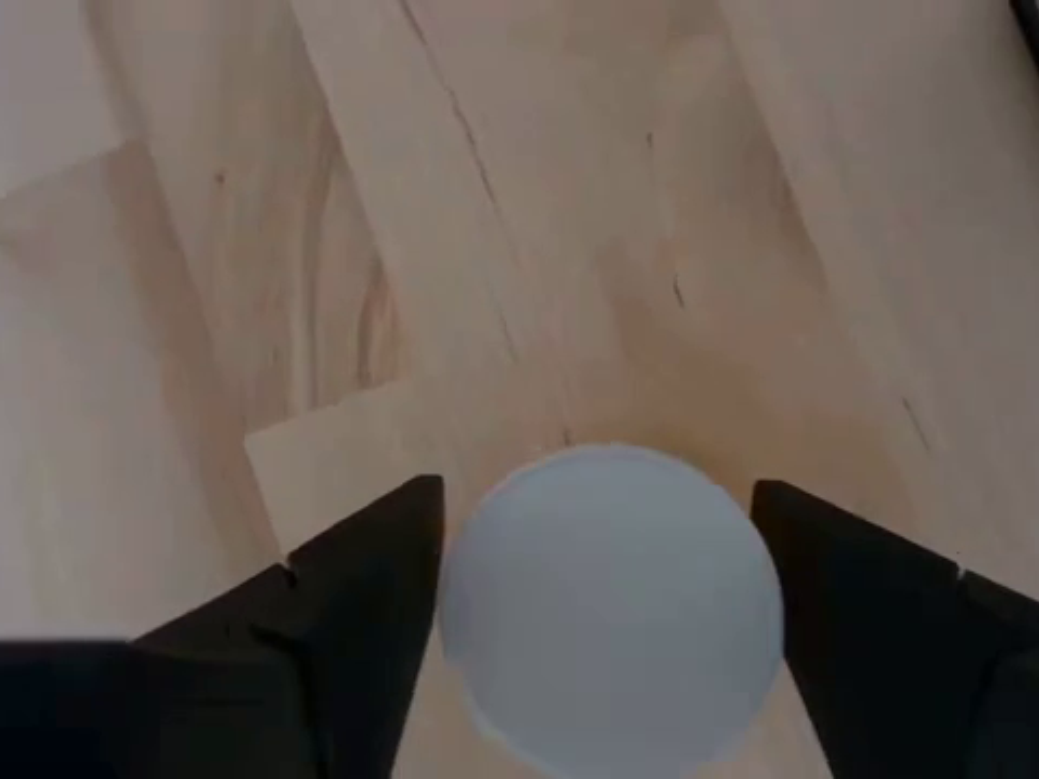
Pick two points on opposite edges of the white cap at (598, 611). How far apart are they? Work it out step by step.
Physical span ≈ 4.6 cm
Edges: (438, 611), (782, 611)
Span in the image = 782 - 438 = 344 px
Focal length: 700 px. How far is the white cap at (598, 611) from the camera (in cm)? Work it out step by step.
Distance = focal length * physical span / span in the image = 700 * 4.6 / 344 = 9.4 cm
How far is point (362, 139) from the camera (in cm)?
16.7
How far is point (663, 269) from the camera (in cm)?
15.9
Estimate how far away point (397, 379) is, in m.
0.164
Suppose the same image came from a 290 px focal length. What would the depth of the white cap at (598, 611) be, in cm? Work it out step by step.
Distance = focal length * physical span / span in the image = 290 * 4.6 / 344 = 3.9 cm
